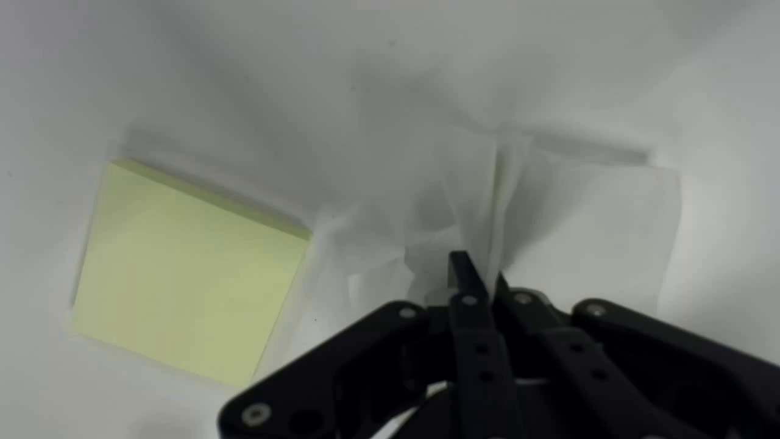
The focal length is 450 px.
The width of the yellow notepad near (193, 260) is 8 cm.
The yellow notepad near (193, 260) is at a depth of 18 cm.
